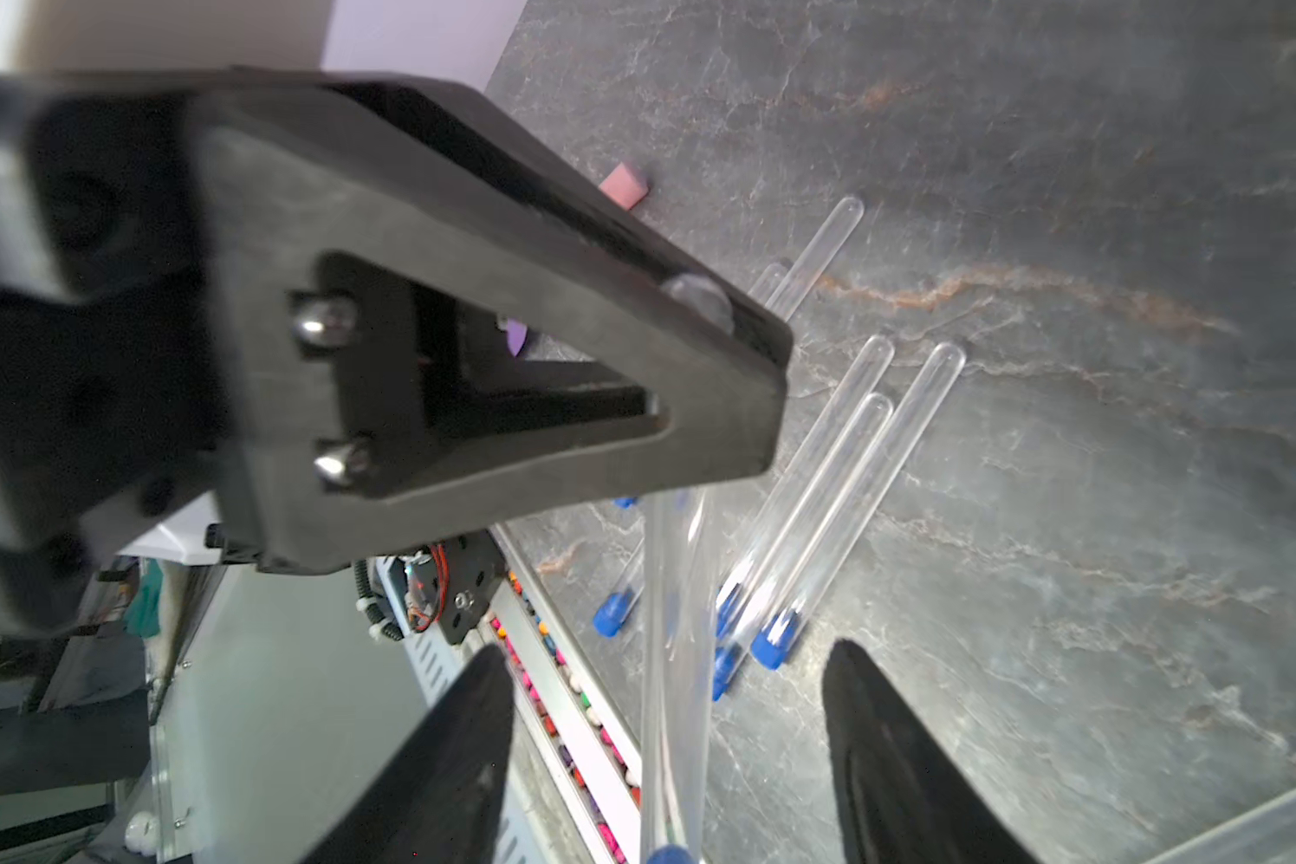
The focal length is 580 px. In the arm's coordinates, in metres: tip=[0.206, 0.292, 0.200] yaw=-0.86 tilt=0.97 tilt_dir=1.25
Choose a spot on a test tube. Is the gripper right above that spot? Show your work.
Test tube: at (853, 507)
Spot straight below the gripper: (950, 612)
Error right in the image ≈ -0.036 m
Error up in the image ≈ 0.041 m
Image right, in the arm's axes = (cos(yaw), sin(yaw)) = (cos(-0.86), sin(-0.86)) = (0.652, -0.758)
Image up, in the arm's axes = (-sin(yaw), cos(yaw)) = (0.758, 0.652)
Move = error right × image right + error up × image up = -0.036 × (0.652, -0.758) + 0.041 × (0.758, 0.652) = (0.008, 0.054) m
Goal = tip + move = (0.206, 0.292) + (0.008, 0.054) = (0.214, 0.346) m
Length of the move = √(0.008² + 0.054²) = 0.055 m
Lined up (within 0.02 m)? 0.055 ≥ 0.02, so no
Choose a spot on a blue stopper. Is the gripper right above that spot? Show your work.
Blue stopper: at (617, 608)
Spot straight below the gripper: (950, 612)
Error right in the image ≈ -0.173 m
Error up in the image ≈ -0.007 m
Image right, in the arm's axes = (cos(yaw), sin(yaw)) = (cos(-0.86), sin(-0.86)) = (0.652, -0.758)
Image up, in the arm's axes = (-sin(yaw), cos(yaw)) = (0.758, 0.652)
Move = error right × image right + error up × image up = -0.173 × (0.652, -0.758) + (-0.007) × (0.758, 0.652) = (-0.118, 0.127) m
Goal = tip + move = (0.206, 0.292) + (-0.118, 0.127) = (0.088, 0.419) m
Length of the move = √((-0.118)² + 0.127²) = 0.173 m
Lined up (within 0.02 m)? 0.173 ≥ 0.02, so no
